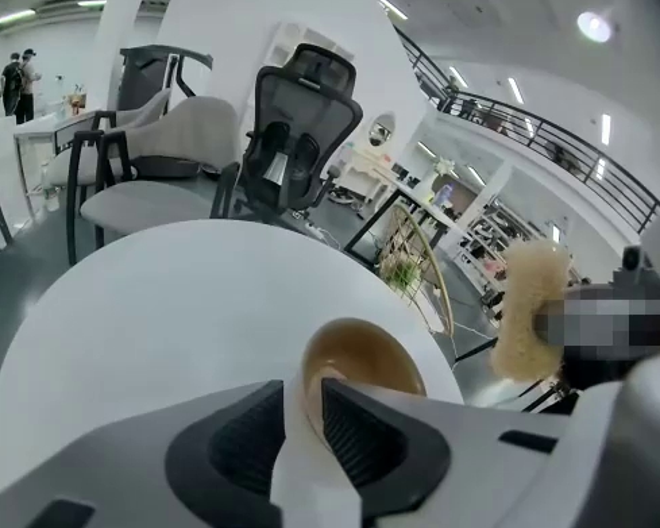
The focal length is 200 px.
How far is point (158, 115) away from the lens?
0.560m

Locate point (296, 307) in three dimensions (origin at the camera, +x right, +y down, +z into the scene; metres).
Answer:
(-0.038, 0.049, 0.223)

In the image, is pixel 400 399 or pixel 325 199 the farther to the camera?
pixel 325 199

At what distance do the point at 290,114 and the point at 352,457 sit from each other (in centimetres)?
114.2

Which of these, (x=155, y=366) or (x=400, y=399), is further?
(x=155, y=366)

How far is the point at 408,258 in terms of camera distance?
808 mm

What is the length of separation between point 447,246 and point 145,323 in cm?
488.0

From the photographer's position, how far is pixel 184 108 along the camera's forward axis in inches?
22.47

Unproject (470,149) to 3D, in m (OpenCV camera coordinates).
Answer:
(3.341, -2.697, 4.069)

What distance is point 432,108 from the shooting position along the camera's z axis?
13.708 ft

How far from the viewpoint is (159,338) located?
12.3 centimetres

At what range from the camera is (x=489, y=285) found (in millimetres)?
3503

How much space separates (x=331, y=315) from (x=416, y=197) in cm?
121.1

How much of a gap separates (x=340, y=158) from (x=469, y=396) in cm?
329.5

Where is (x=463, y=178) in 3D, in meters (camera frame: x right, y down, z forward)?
(3.433, -2.176, 4.645)

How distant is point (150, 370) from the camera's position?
103 millimetres

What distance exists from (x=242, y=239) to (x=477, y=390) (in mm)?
2180

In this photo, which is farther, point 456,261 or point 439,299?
point 456,261

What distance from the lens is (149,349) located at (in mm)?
112

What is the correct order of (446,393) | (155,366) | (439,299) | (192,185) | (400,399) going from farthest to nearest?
1. (439,299)
2. (192,185)
3. (446,393)
4. (155,366)
5. (400,399)

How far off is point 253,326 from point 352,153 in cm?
318.1

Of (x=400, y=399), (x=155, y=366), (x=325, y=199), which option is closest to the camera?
(x=400, y=399)

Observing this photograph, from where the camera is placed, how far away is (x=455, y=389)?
251 millimetres
